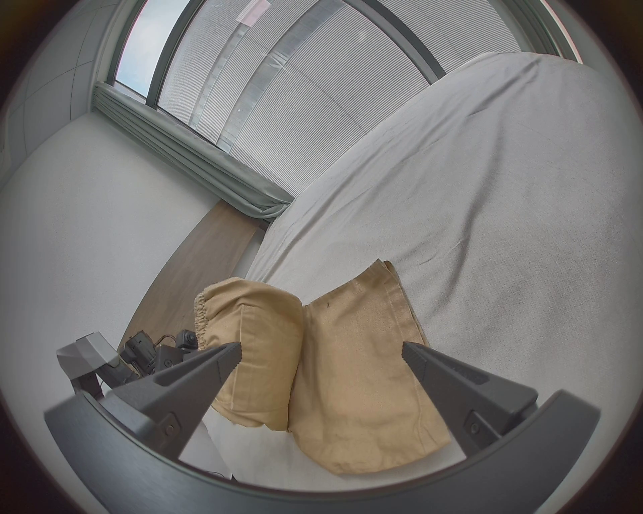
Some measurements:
As far as I can tell, the spot at pixel (327, 137) is 103.2 centimeters from the camera.
Seen from the camera, the spot at pixel (389, 208) lies at a depth of 33.6 centimeters.
Of the two, the spot at pixel (273, 129) and the spot at pixel (262, 236), the one nearest the camera is the spot at pixel (273, 129).
The depth of the spot at pixel (214, 167) is 108.3 centimeters.
The spot at pixel (172, 164) is at a depth of 104.4 centimeters.
